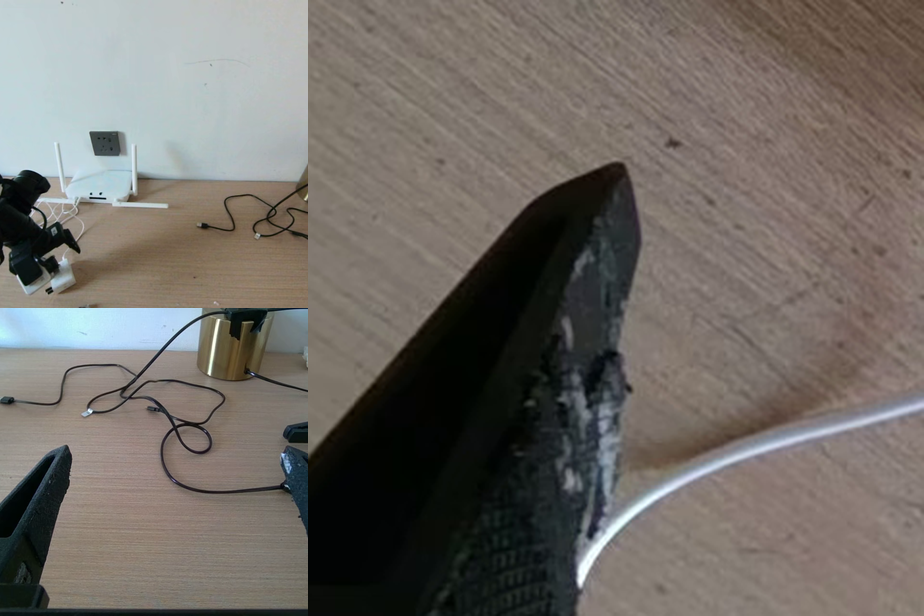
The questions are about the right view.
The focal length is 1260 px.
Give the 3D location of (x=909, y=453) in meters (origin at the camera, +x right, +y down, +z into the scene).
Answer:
(0.044, 0.022, 0.191)

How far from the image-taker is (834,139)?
16.1 centimetres

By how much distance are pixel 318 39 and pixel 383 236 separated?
32 mm

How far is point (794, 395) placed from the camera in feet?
0.631

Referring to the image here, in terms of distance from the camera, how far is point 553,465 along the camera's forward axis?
10.0cm

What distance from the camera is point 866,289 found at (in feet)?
0.570

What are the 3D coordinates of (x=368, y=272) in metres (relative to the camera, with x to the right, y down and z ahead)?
(-0.036, -0.006, 0.208)

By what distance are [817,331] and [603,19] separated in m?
0.053

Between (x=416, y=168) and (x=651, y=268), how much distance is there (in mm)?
35

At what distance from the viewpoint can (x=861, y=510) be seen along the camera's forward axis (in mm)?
203

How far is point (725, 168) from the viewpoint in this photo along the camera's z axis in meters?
0.170

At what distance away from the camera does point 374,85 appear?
0.606 ft

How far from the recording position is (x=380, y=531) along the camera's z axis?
8.8cm

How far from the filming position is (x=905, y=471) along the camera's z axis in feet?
0.635

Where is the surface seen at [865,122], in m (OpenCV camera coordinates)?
(0.031, -0.024, 0.157)
